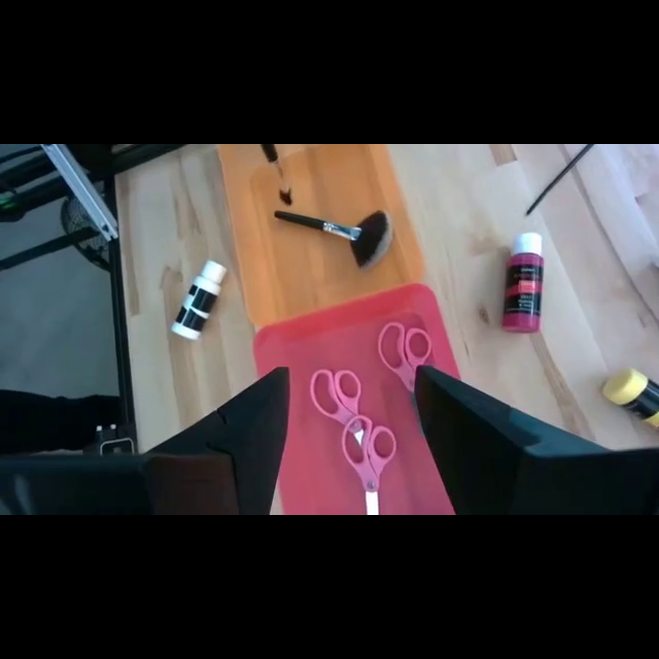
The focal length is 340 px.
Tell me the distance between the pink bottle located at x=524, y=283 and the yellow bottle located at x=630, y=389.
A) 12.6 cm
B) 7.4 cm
A
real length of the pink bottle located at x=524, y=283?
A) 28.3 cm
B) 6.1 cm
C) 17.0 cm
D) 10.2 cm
D
